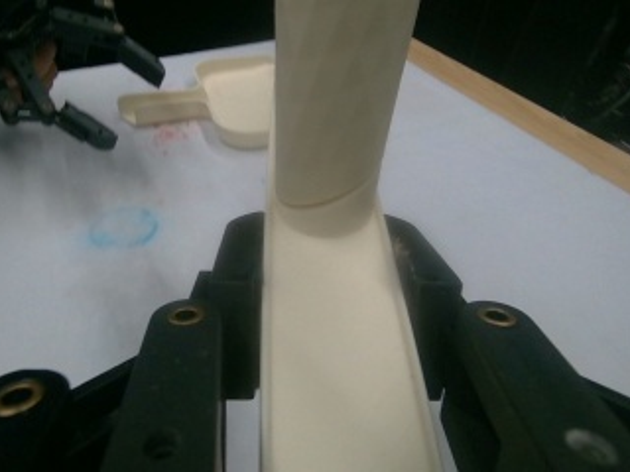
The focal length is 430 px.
Query: How far does the surface at (300, 415) lie from the point of view of this shot (centimetres)? Reply in plain English.
Result: The depth is 6.9 centimeters.
Query: How far does the surface at (286, 392) lie from the point of view of this shot (centimetres)? Reply in plain English.
Result: The depth is 7.2 centimeters.
Query: How far does the surface at (180, 321) lie from the point of view of this shot (centimetres)? Reply in plain English.
Result: The depth is 6.9 centimeters.
